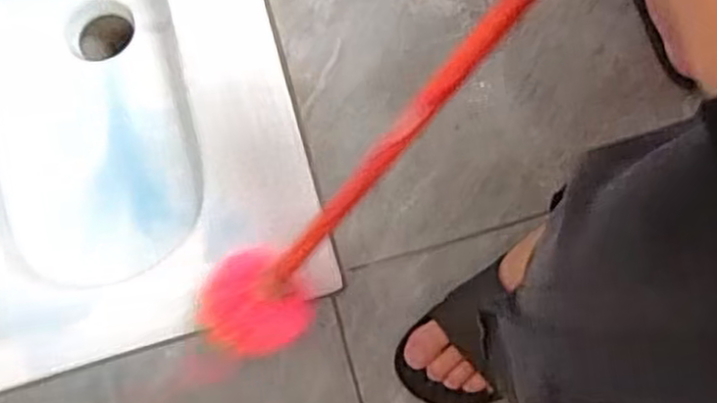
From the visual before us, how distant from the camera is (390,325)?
27.01 inches

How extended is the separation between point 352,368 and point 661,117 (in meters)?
0.374

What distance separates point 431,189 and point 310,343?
18.1cm

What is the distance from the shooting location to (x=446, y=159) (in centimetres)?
71.3

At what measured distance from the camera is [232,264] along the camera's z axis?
2.088 feet

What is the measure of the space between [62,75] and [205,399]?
16.54 inches

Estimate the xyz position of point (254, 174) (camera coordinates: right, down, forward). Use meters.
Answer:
(-0.098, -0.026, 0.711)

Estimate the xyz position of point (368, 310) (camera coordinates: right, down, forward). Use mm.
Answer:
(9, 100, 686)

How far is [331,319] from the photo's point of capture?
681 millimetres

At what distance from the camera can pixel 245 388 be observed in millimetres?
671

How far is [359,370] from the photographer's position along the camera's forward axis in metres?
0.678

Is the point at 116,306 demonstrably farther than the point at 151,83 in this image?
No

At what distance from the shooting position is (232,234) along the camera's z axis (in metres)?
0.693

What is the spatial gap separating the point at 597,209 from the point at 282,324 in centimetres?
42.6

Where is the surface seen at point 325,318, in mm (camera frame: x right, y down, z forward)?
(-30, 106, 680)

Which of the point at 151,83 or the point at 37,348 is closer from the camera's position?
the point at 37,348

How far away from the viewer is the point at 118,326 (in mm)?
695

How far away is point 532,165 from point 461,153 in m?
0.067

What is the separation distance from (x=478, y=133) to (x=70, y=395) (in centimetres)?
44.8

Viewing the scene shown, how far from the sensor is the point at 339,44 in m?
0.746

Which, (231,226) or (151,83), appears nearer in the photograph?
(231,226)
